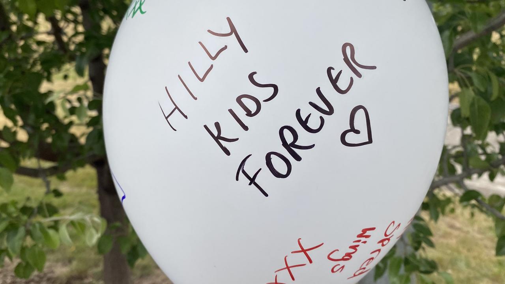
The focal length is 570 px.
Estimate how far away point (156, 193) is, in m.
0.569
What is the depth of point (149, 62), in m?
0.559
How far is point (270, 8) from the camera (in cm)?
52.4
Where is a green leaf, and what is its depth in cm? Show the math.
Pixel: (479, 117)
Edge pixels: (479, 96), (481, 139)
Span in pixels = √((481 - 479)² + (139 - 96)²) = 43 px
Physical span ≈ 5.5 cm
Depth = focal length · physical span / span in pixels = 570 · 5.5 / 43 = 72.9 cm
